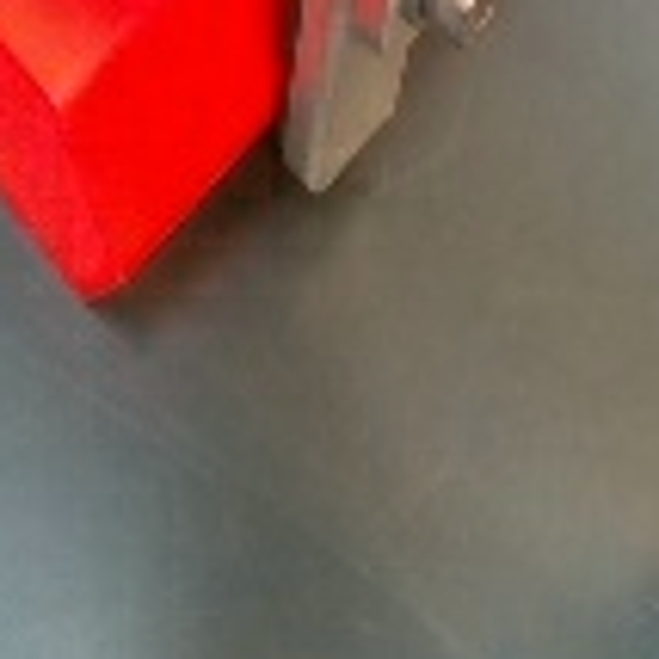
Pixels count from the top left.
[request] Is the distance from the camera to point (x=9, y=514) greater than the distance to point (x=335, y=194)?
A: No
B: Yes
[reply] A
[request] Depth reading at point (x=495, y=489)?
A: 0.137 meters
B: 0.072 meters
[reply] A
[request] How far away does point (x=89, y=323) sit from the point where this was shot?
A: 0.270 meters
B: 0.193 meters
C: 0.137 meters
D: 0.098 meters
[reply] C
[request] Q: distance between point (x=495, y=551) and point (x=89, y=323)?
A: 0.117 meters
B: 0.060 meters
[reply] B
